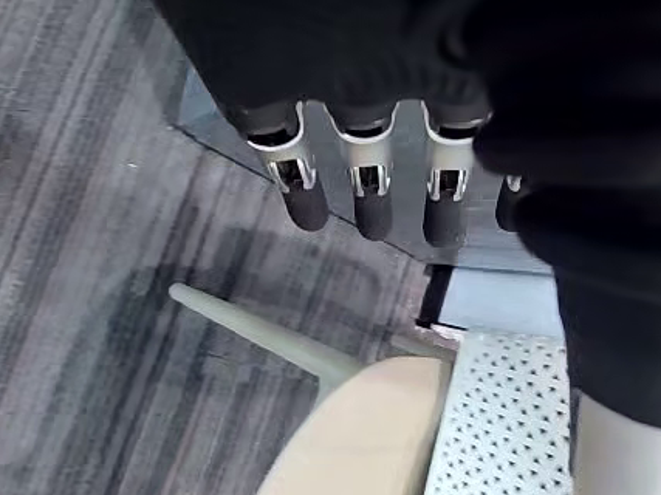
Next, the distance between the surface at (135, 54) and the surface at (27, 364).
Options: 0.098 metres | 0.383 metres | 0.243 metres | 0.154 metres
0.383 metres
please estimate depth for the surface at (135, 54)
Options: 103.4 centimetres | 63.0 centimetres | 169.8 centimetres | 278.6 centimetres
63.0 centimetres
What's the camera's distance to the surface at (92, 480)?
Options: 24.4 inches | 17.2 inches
24.4 inches
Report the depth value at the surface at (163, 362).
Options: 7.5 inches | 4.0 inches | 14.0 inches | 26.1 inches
26.1 inches
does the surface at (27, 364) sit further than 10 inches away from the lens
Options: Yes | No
Yes
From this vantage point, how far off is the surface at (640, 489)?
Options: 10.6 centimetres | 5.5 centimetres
5.5 centimetres
